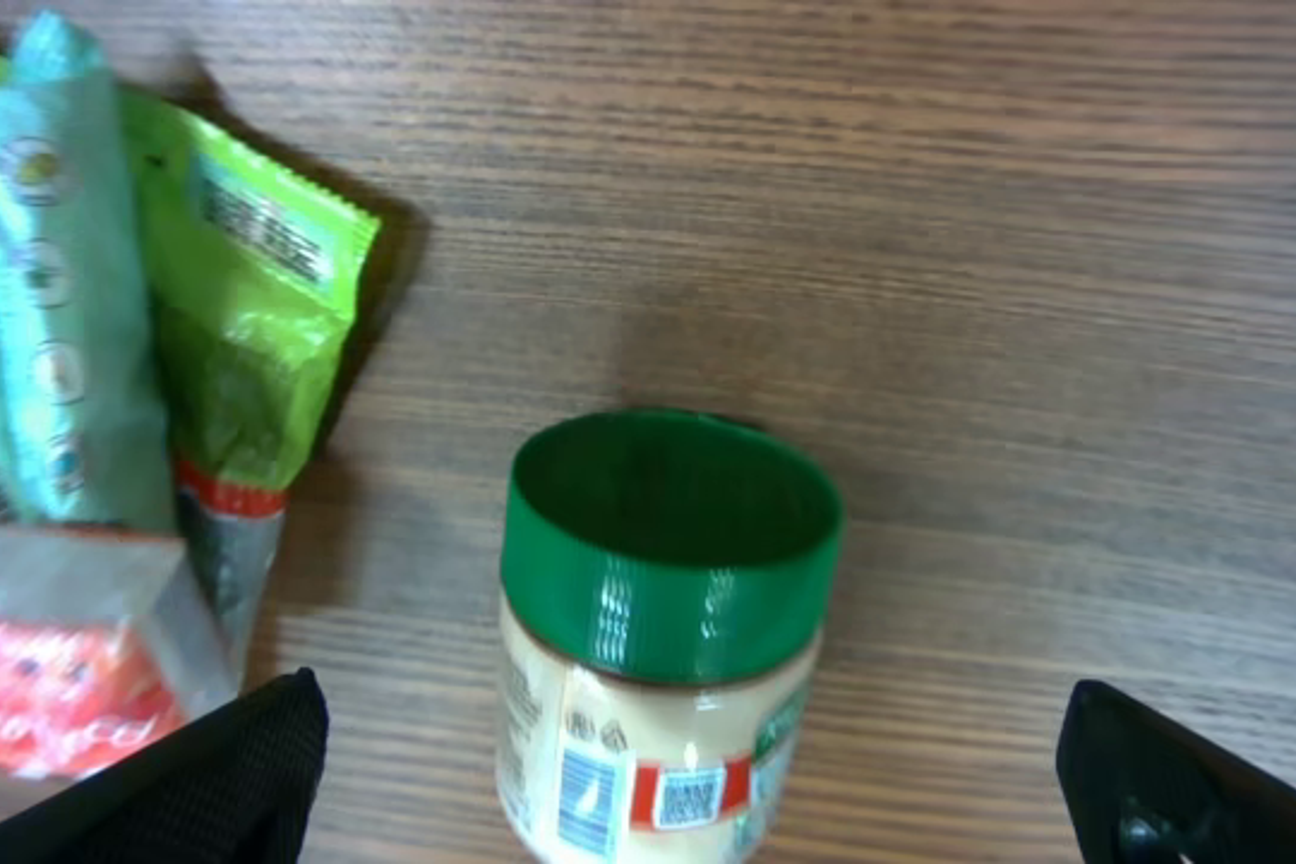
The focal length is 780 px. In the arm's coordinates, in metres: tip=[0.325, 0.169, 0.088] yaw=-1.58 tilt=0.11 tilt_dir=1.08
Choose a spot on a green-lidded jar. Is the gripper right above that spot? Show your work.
Green-lidded jar: at (675, 514)
Going straight down, the gripper lands at: (714, 554)
Offset right in the picture ≈ -0.007 m
Offset up in the picture ≈ 0.002 m
Picture right, in the arm's axes = (cos(yaw), sin(yaw)) = (cos(-1.58), sin(-1.58)) = (-0.009, -1.000)
Picture up, in the arm's axes = (-sin(yaw), cos(yaw)) = (1.000, -0.009)
Move = offset right × picture right + offset up × picture up = -0.007 × (-0.009, -1.000) + 0.002 × (1.000, -0.009) = (0.002, 0.007) m
Goal = tip + move = (0.325, 0.169) + (0.002, 0.007) = (0.327, 0.176) m
Length of the move = √(0.002² + 0.007²) = 0.007 m
Lined up (within 0.02 m)? 0.007 < 0.02, so yes
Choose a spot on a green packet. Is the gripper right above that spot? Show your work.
Green packet: at (253, 241)
Going straight down, the gripper lands at: (714, 554)
Offset right in the picture ≈ -0.106 m
Offset up in the picture ≈ 0.043 m
Picture right, in the arm's axes = (cos(yaw), sin(yaw)) = (cos(-1.58), sin(-1.58)) = (-0.009, -1.000)
Picture up, in the arm's axes = (-sin(yaw), cos(yaw)) = (1.000, -0.009)
Move = offset right × picture right + offset up × picture up = -0.106 × (-0.009, -1.000) + 0.043 × (1.000, -0.009) = (0.044, 0.106) m
Goal = tip + move = (0.325, 0.169) + (0.044, 0.106) = (0.369, 0.275) m
Length of the move = √(0.044² + 0.106²) = 0.115 m
Lined up (within 0.02 m)? 0.115 ≥ 0.02, so no
